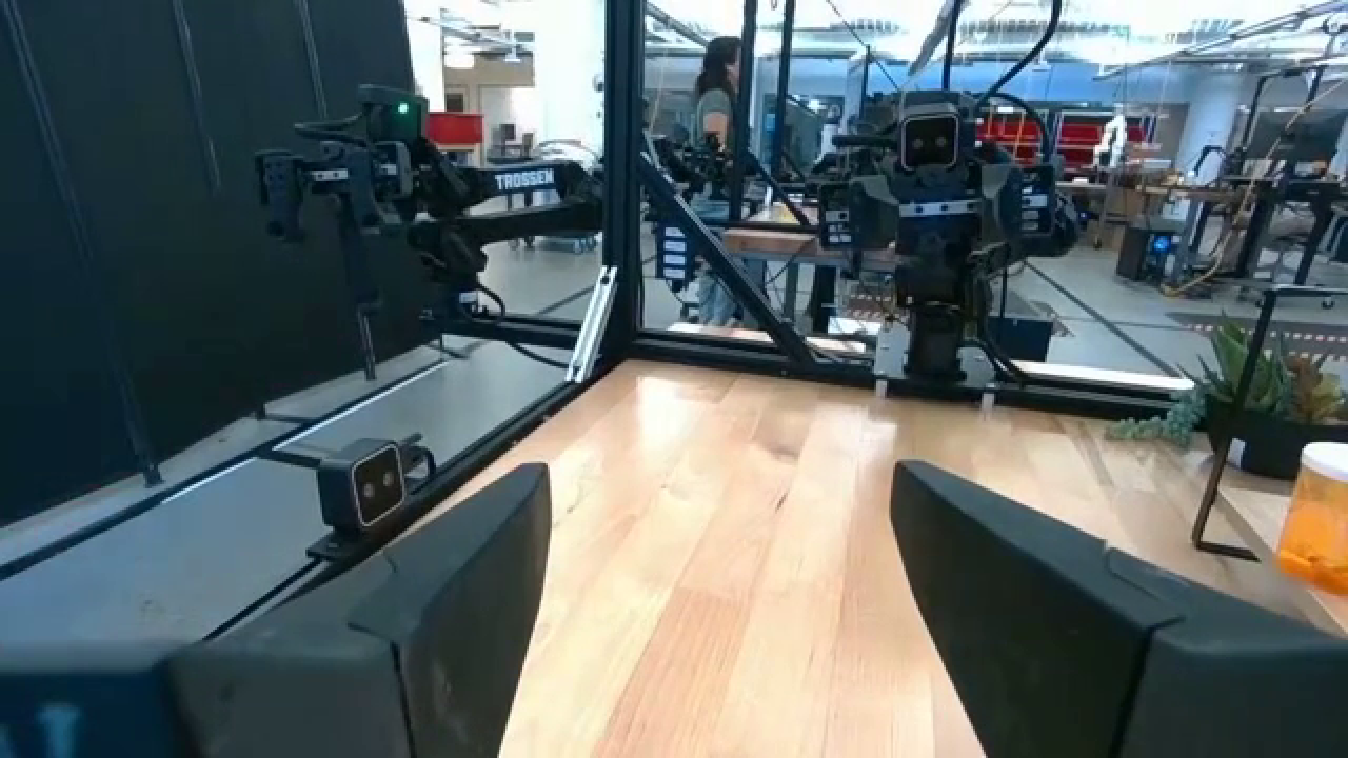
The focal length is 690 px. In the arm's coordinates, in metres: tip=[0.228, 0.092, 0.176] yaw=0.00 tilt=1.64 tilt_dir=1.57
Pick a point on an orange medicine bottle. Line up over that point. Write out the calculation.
Orange medicine bottle: pixel (1313, 546)
Spot straight below the gripper: below the image
Offset right in the image ≈ 0.328 m
Offset up in the image ≈ 0.214 m
Image right, in the arm's axes = (cos(yaw), sin(yaw)) = (cos(0.00), sin(0.00)) = (1.000, 0.000)
Image up, in the arm's axes = (-sin(yaw), cos(yaw)) = (0.000, 1.000)
Move = offset right * image right + offset up * image up = 0.328 * (1.000, 0.000) + 0.214 * (0.000, 1.000) = (0.328, 0.214) m
Target = tip + move = (0.228, 0.092) + (0.328, 0.214) = (0.556, 0.306) m
Length of the move = sqrt(0.328^2 + 0.214^2) = 0.392 m
Lined up before the move (within 0.02 m)? 0.392 >= 0.02, so no
